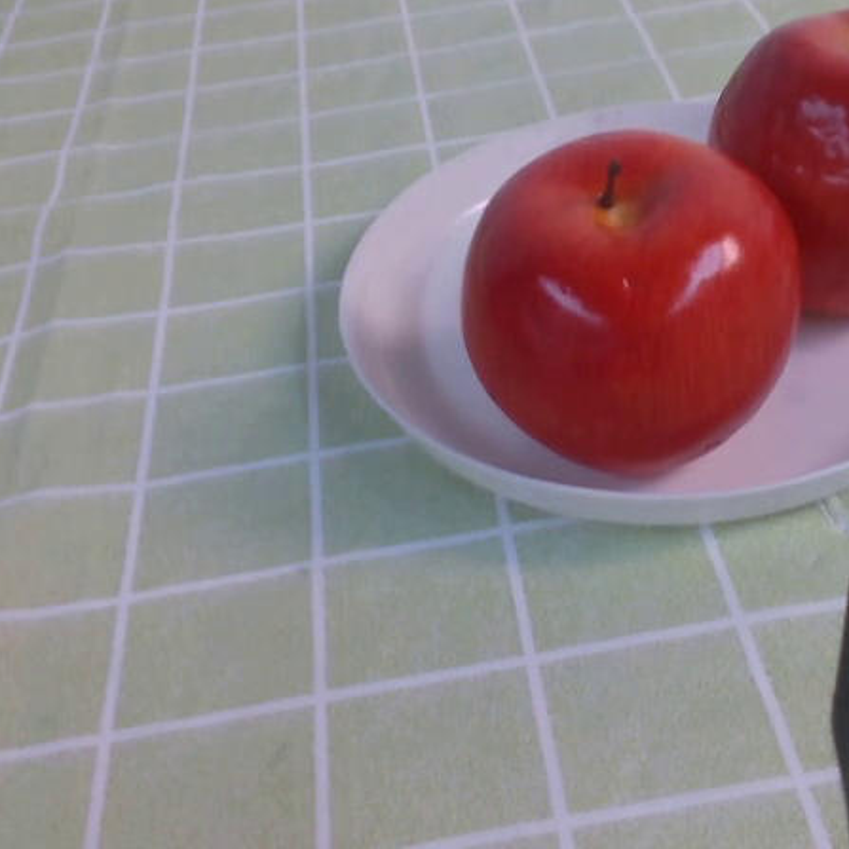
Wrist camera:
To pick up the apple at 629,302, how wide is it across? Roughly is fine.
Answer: 8 cm.
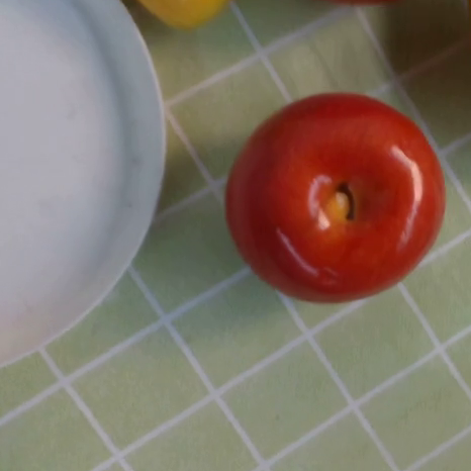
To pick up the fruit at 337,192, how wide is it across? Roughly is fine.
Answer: 8 cm.
